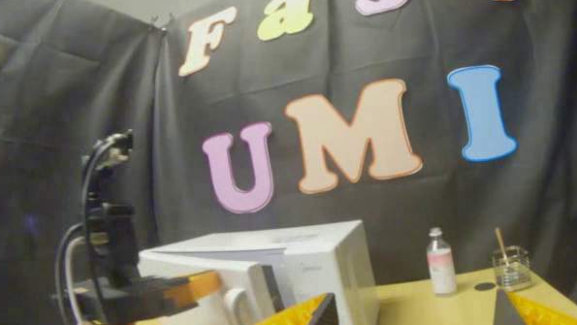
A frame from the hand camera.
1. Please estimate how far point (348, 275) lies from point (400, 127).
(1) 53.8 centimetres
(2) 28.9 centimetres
(1) 53.8 centimetres
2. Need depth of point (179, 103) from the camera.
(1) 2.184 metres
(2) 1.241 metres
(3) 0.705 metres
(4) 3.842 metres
(2) 1.241 metres
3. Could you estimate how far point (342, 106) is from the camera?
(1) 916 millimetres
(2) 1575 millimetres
(1) 916 millimetres
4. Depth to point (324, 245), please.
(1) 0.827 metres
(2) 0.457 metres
(2) 0.457 metres
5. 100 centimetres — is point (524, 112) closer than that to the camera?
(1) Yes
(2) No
(1) Yes
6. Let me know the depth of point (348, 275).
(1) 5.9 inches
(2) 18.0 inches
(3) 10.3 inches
(2) 18.0 inches
